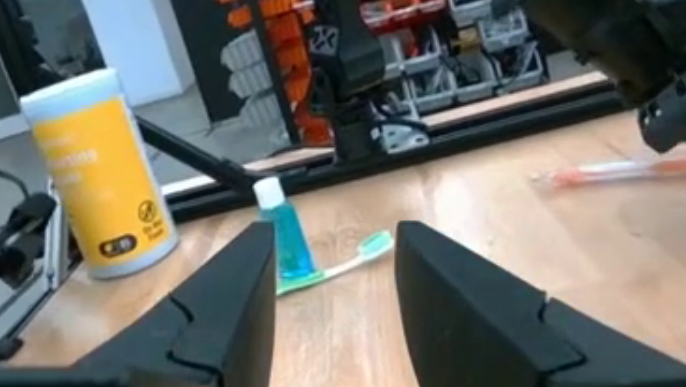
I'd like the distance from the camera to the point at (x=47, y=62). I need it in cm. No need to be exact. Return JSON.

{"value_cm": 68}

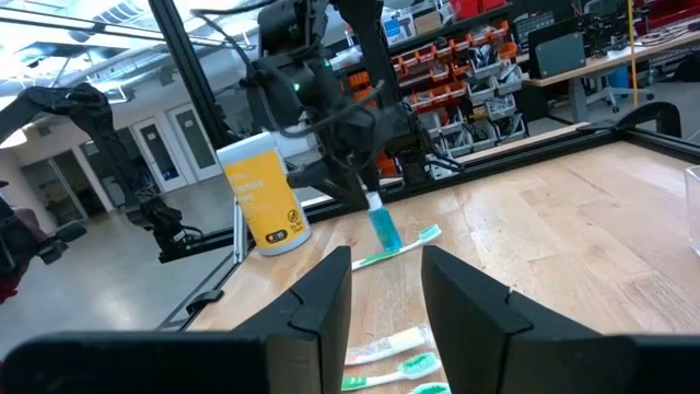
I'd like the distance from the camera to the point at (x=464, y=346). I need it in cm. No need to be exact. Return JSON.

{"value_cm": 7}

